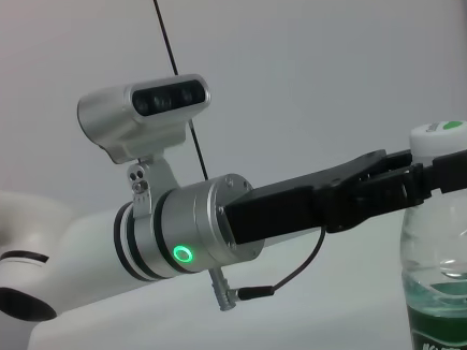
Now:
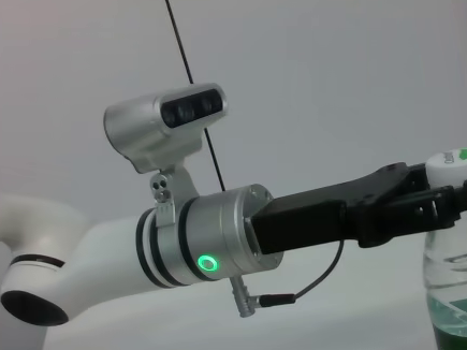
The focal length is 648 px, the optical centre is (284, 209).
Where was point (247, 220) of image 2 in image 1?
[220, 209]
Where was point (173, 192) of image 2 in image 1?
[150, 183]
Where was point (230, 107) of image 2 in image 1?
[213, 99]
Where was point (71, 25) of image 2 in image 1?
[52, 16]
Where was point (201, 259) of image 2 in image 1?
[176, 249]
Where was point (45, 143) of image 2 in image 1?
[25, 135]
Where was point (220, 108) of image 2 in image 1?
[202, 100]
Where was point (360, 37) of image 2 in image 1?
[341, 33]
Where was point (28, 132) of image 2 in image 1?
[7, 124]
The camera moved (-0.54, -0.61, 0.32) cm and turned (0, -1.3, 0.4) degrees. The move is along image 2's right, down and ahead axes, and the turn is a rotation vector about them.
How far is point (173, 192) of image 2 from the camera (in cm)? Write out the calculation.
Same point in image 1: (150, 183)
Lens distortion: small
Without the rotation = (150, 183) rotated by (0, 1.3, -0.4) degrees = (165, 184)
Disparity in x = 165 - 173 = -8 px, too small to triangulate
Estimated depth ≈ 41.7 cm
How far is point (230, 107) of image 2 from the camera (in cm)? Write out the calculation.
Same point in image 1: (213, 99)
Lens distortion: small
Without the rotation = (213, 99) rotated by (0, 1.3, -0.4) degrees = (227, 100)
Disparity in y = 100 - 107 = -7 px, too small to triangulate
Estimated depth ≈ 75.4 cm
